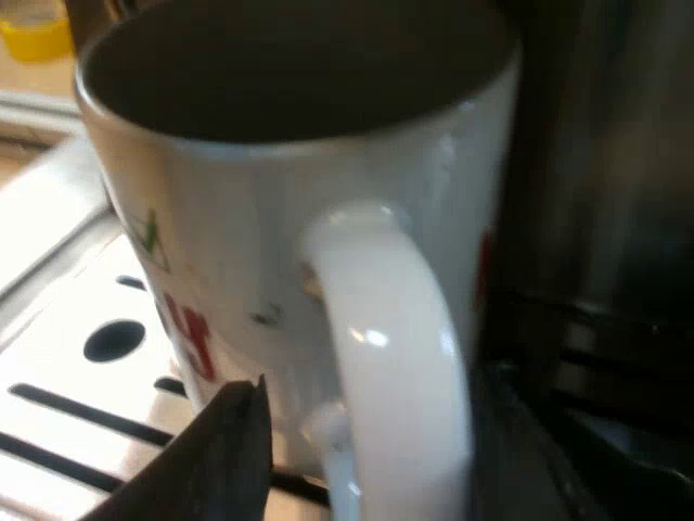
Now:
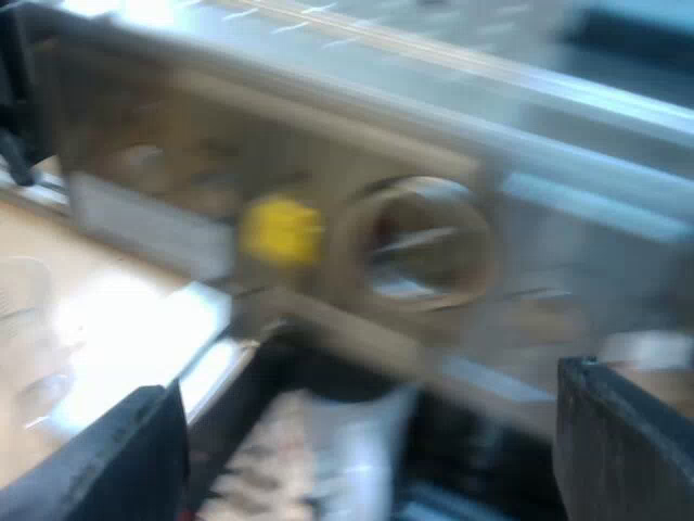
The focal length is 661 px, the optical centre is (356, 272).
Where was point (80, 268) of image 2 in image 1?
out of view
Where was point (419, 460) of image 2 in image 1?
[538, 365]
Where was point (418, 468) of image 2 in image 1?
[538, 379]
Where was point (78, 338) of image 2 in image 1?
out of view
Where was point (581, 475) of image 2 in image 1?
on the gripper
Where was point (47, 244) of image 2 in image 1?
out of view
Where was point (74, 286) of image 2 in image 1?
out of view
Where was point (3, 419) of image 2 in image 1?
out of view
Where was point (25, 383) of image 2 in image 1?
out of view
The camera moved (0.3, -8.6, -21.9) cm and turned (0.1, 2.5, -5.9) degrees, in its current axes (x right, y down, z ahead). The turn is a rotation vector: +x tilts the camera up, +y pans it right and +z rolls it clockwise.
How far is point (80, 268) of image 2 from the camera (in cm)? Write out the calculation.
Match in image 1: out of view, so can't triangulate
Depth ≈ 59.8 cm
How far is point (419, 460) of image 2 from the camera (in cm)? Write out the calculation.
Match in image 1: (538, 365)
Lens distortion: small
With the camera's turn undone = (538, 365) rotated by (-0.1, -2.5, 5.9) degrees = (497, 382)
Disparity in x = 497 - 419 = 78 px
Pixels from centre = 497 - 356 = 141 px
Depth = (focal length * move right - pixels from centre * move ahead) / disparity = (661 * 0.3 - 141 * (-21.9)) / 78 = (198.3 - (-3087.9)) / 78 = 3286.2 / 78 = 42.1 cm
